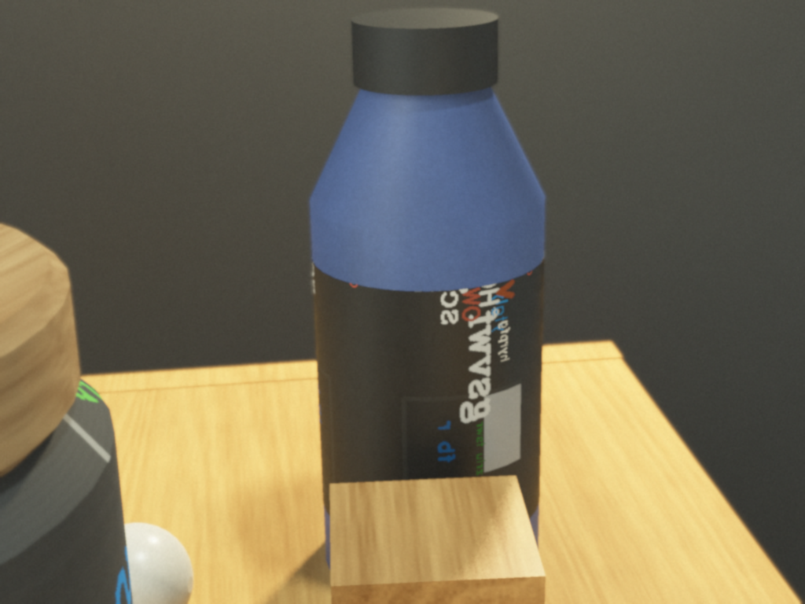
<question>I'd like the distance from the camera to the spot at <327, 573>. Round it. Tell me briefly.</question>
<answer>About 30 centimetres from the camera.</answer>
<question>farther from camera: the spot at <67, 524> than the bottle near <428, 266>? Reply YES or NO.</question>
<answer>NO.</answer>
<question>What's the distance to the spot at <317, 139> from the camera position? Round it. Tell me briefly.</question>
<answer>Close to 67 centimetres.</answer>
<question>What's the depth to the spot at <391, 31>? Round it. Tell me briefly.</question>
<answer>Somewhere near 25 centimetres.</answer>
